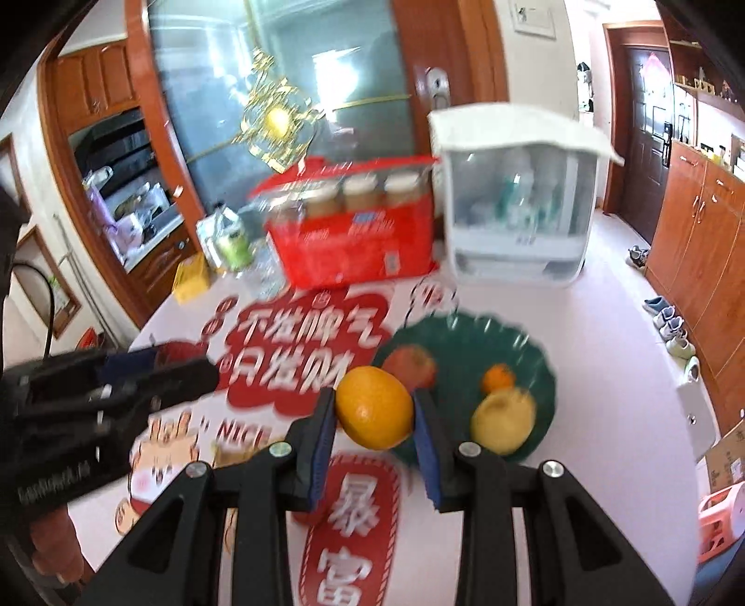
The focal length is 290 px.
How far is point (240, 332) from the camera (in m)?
0.504
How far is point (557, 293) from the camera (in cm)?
43.2
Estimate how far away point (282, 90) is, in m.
0.438
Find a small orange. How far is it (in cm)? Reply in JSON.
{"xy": [500, 377], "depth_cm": 30.4}
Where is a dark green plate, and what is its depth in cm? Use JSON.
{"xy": [464, 344], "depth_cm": 38.5}
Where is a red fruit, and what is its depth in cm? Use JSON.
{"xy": [412, 365], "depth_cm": 31.6}
